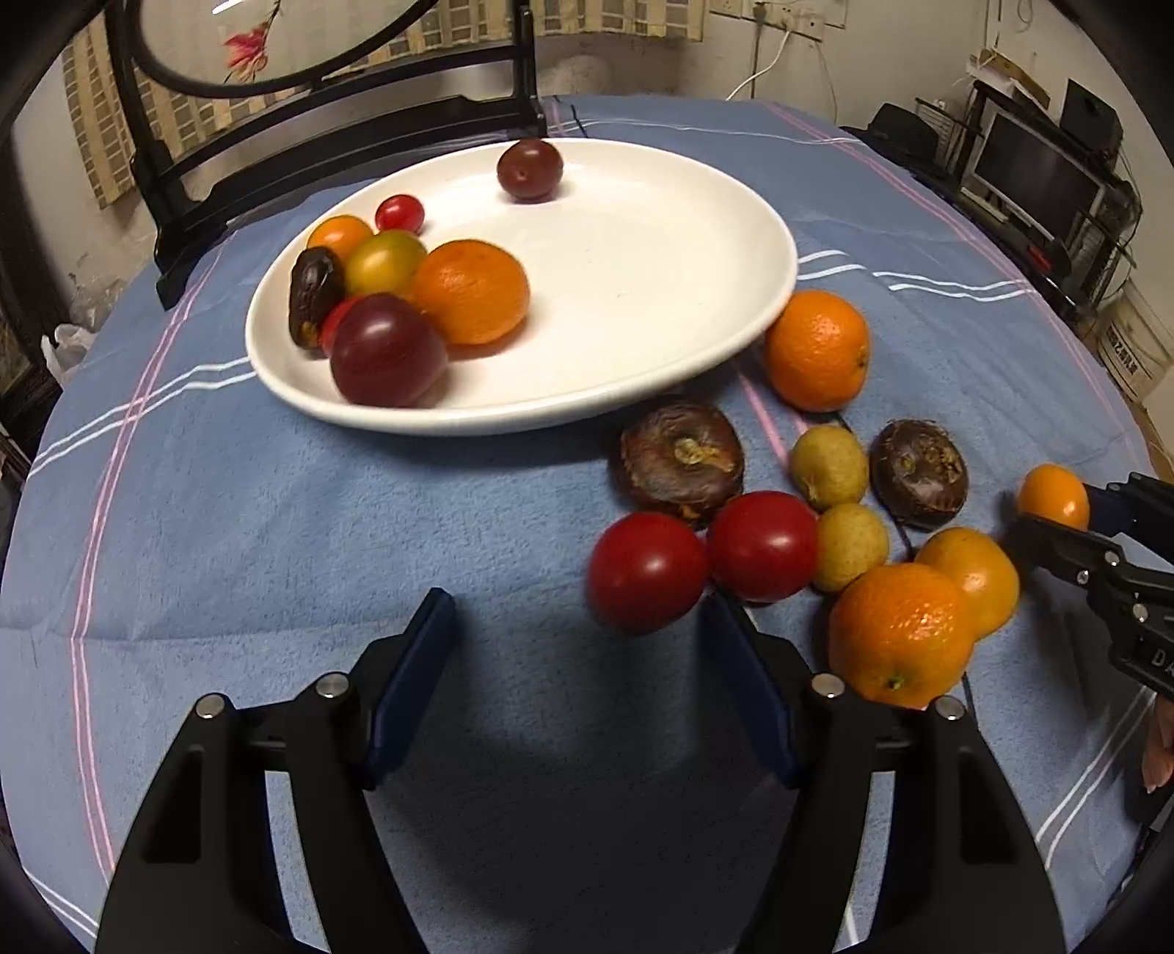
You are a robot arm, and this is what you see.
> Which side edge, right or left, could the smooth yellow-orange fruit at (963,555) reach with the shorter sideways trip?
right
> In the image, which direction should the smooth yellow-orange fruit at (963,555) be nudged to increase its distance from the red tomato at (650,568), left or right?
right
